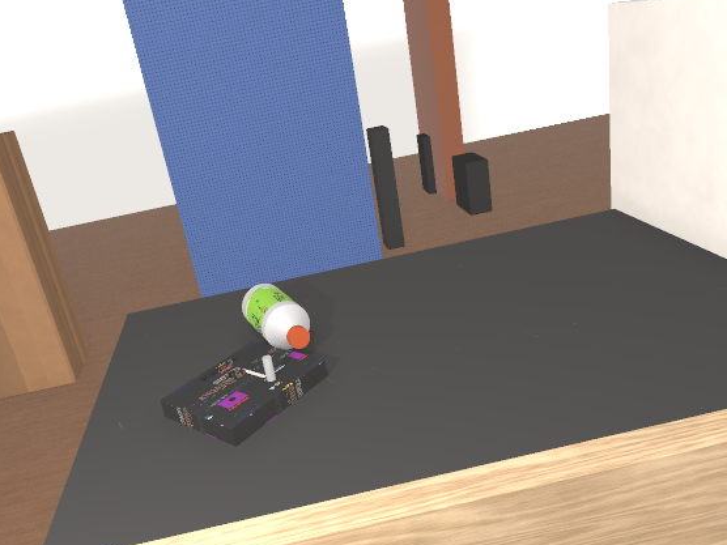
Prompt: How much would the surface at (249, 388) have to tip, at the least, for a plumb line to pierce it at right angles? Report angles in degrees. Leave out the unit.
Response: 0

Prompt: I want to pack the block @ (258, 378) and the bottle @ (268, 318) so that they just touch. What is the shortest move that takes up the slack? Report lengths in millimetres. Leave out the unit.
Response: 8

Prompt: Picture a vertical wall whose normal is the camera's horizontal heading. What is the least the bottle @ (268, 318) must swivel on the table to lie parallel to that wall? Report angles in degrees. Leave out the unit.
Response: 62

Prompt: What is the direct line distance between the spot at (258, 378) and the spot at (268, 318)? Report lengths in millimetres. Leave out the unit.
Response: 113

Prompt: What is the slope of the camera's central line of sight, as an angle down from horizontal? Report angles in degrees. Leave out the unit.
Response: 21

